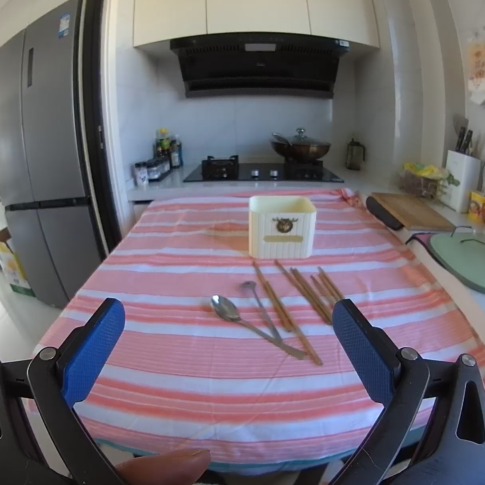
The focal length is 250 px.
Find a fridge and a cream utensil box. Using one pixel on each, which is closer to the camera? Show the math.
Fridge: pixel (33, 107), depth ≈ 83.0 cm
Cream utensil box: pixel (282, 222), depth ≈ 55.8 cm
Comparison: 55.8 < 83.0
Closer: cream utensil box
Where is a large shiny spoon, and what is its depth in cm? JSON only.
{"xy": [224, 307], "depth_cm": 44.6}
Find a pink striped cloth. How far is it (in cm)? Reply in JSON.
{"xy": [184, 377], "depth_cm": 31.1}
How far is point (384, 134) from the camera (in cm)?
100.5
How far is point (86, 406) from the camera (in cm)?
24.2
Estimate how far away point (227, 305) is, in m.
0.450
